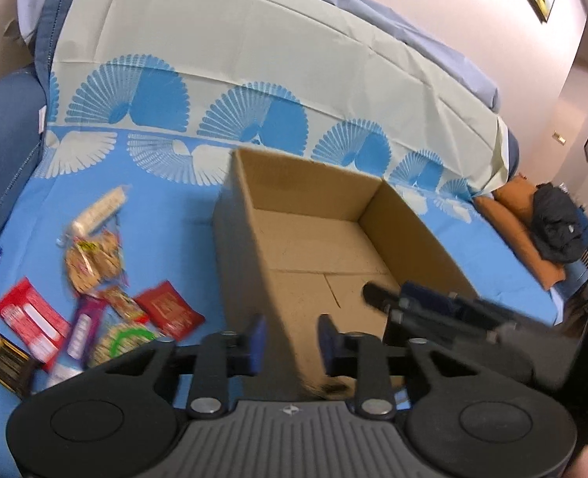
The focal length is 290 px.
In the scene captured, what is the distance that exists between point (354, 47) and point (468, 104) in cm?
53.8

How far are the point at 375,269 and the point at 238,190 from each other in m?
0.264

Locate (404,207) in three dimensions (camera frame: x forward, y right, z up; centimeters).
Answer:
(44.6, 18.0, 5.3)

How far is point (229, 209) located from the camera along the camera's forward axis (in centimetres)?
32.2

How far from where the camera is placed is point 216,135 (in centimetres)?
58.5

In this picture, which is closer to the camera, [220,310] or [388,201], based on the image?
[220,310]

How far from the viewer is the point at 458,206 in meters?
1.024

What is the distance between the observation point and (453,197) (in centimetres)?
100.7

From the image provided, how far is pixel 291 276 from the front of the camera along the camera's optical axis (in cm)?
38.1

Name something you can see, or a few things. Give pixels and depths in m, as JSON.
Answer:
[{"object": "cardboard box", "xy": [321, 240], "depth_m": 0.457}, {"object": "round green-labelled pack", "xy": [123, 340], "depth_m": 0.231}, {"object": "purple bar", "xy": [80, 330], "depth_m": 0.218}, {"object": "pale long wrapper", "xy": [102, 212], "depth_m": 0.329}, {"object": "blue sheet", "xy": [176, 224], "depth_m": 0.421}, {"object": "dark red packet", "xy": [169, 308], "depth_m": 0.293}]

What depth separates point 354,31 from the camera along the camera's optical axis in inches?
22.95

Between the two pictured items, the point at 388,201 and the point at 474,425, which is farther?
the point at 388,201

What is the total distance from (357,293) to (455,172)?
81.9 cm

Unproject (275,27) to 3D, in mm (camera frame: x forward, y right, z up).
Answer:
(514, -41, 466)

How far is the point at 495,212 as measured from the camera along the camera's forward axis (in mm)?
1057

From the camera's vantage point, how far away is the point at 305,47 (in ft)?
1.844

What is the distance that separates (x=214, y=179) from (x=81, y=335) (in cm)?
40.6
